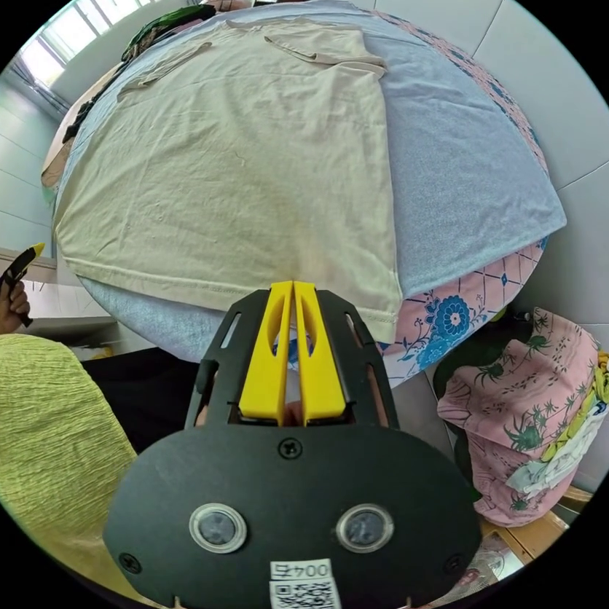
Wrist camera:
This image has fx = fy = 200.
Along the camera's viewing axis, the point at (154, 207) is 23.1 centimeters out.
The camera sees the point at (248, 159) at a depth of 22.7 centimeters.
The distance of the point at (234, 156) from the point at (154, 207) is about 14.3 centimeters.
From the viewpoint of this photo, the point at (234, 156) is 22.7 centimeters away.
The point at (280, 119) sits 22.7 centimeters from the camera.
